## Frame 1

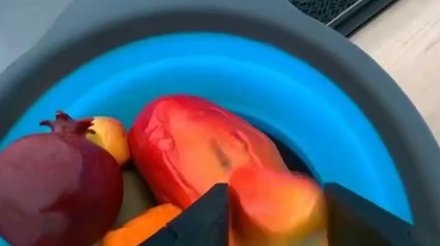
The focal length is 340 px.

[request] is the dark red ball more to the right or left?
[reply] left
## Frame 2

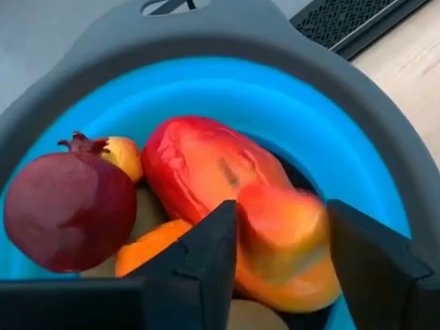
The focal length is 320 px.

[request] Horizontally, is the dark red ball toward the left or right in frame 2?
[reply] left
